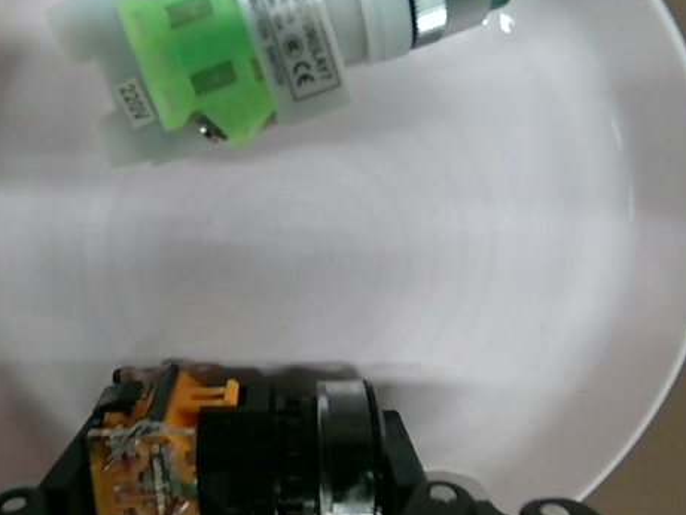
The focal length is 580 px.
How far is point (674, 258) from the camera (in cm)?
12.8
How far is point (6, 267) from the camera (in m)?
0.139
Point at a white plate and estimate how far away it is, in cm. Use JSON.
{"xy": [484, 237], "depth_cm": 14.0}
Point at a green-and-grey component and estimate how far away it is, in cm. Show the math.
Location: (186, 32)
Edges: (139, 62), (244, 24)
Size in pixels = sqrt((244 - 139)**2 + (62 - 24)**2) = 112 px
Actual size ~ 1.9 cm
Distance = focal length * actual size / size in pixels = 580 * 1.9 / 112 = 9.8 cm
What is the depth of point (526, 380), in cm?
15.1
